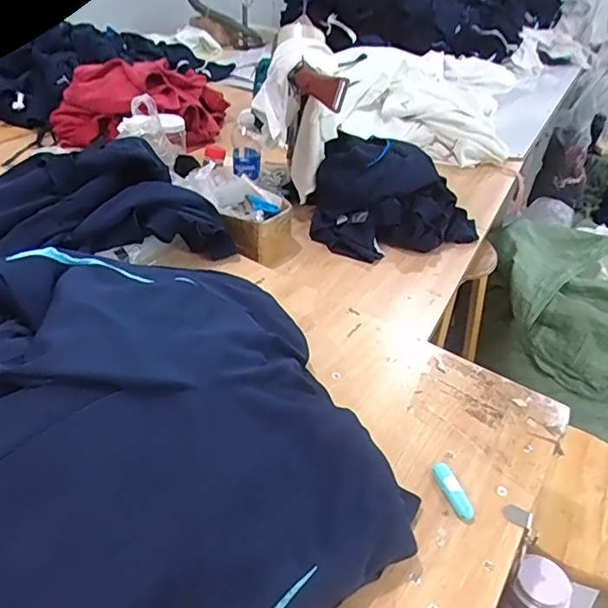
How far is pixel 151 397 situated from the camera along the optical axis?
464 mm

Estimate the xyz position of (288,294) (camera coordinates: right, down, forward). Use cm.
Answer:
(-2.5, -1.6, 85.3)

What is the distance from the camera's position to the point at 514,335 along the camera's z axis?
1520 mm

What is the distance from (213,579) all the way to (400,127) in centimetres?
133.3

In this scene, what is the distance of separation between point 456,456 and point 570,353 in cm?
98.2

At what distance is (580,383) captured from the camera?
4.799 ft

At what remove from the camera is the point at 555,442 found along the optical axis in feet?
2.12

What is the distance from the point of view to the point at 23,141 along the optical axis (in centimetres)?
129.9

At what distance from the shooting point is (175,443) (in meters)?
0.46

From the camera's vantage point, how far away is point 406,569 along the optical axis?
50.9cm

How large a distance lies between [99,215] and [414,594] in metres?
0.66

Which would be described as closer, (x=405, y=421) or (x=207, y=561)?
(x=207, y=561)

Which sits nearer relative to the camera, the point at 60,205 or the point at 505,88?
the point at 60,205

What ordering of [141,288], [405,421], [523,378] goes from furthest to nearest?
1. [523,378]
2. [405,421]
3. [141,288]

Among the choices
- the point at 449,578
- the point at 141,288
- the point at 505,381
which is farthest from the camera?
the point at 505,381

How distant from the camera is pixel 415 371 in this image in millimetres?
733

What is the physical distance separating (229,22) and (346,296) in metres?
1.78

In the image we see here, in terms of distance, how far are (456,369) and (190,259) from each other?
0.49 meters

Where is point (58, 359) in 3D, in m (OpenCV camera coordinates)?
(-0.212, 0.048, 0.449)

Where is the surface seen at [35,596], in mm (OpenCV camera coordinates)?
(-190, 207, 369)

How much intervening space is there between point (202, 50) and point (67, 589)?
2.14 m

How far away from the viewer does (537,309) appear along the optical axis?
142.9cm

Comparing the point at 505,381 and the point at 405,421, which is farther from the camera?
the point at 505,381
